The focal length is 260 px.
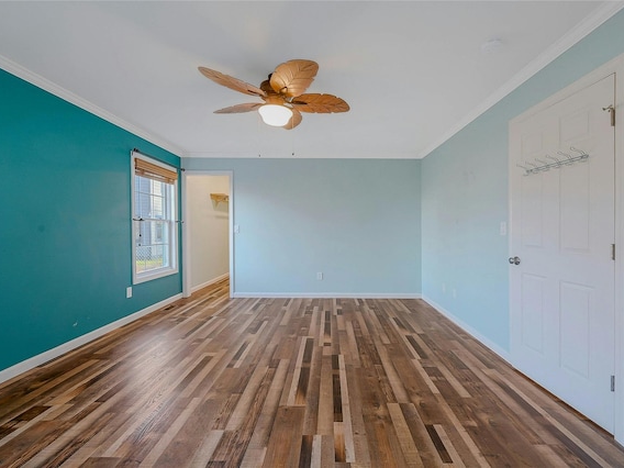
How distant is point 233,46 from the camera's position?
1.91 meters

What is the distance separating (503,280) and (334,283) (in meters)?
2.67

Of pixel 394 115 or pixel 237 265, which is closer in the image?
pixel 394 115

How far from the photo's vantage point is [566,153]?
1690 mm

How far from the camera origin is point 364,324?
3.26 metres

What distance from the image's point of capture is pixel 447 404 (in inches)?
67.7

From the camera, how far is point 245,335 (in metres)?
3.01

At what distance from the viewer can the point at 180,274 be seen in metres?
4.69

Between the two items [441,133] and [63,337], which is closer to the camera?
[63,337]

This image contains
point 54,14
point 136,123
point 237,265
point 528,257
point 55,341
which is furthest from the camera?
point 237,265

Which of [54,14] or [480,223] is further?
[480,223]

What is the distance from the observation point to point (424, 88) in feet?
7.67

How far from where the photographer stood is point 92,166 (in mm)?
3010

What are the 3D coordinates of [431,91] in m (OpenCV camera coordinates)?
(1.15, -1.35, 2.40)

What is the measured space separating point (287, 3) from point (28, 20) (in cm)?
167

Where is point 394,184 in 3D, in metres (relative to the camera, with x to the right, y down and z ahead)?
(1.49, -0.88, 4.48)

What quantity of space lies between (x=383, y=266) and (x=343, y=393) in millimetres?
2896

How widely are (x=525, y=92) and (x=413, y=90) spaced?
2.99 ft

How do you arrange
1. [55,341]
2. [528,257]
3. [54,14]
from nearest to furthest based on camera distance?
1. [54,14]
2. [528,257]
3. [55,341]

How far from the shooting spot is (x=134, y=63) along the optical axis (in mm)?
2156

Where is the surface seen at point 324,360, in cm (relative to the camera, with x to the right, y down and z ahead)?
(13, 117, 238)

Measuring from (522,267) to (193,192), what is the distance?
5.30 m

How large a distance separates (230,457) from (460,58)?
9.90ft
